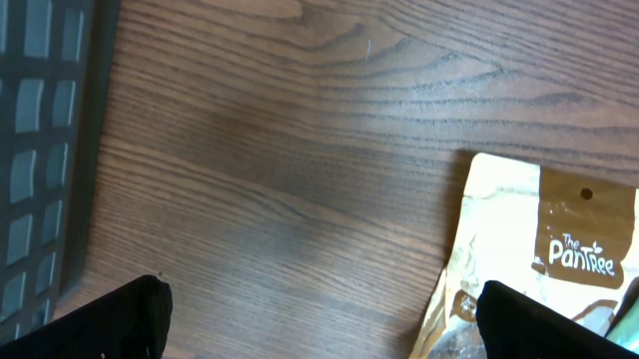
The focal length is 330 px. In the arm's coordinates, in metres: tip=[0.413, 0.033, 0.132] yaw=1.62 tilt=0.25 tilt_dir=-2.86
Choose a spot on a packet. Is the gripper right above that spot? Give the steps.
Packet: pixel (546, 234)
Where the gripper would land: (331, 186)
Offset right in the image ≈ 0.129 m
Offset up in the image ≈ -0.018 m
Image right, in the arm's axes = (cos(yaw), sin(yaw)) = (cos(1.62), sin(1.62)) = (-0.049, 0.999)
Image up, in the arm's axes = (-sin(yaw), cos(yaw)) = (-0.999, -0.049)
Move = offset right * image right + offset up * image up = 0.129 * (-0.049, 0.999) + (-0.018) * (-0.999, -0.049) = (0.012, 0.130) m
Goal = tip + move = (0.413, 0.033) + (0.012, 0.130) = (0.425, 0.163) m
Length of the move = sqrt(0.012^2 + 0.130^2) = 0.131 m
Lined up (within 0.02 m)? 0.131 >= 0.02, so no
